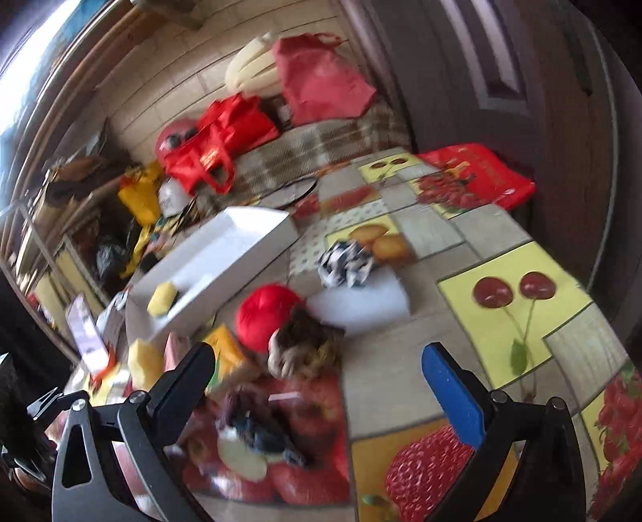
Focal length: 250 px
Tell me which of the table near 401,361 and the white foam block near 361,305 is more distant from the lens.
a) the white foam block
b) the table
a
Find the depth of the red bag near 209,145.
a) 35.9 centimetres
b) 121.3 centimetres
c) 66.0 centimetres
c
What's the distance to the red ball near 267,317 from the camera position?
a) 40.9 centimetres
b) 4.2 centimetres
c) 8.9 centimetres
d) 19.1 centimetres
d
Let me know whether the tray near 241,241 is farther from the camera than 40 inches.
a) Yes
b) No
b
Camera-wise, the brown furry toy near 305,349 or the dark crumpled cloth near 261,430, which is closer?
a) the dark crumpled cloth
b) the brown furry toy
a
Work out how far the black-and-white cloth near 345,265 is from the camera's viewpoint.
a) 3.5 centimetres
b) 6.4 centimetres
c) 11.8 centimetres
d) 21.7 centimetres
d
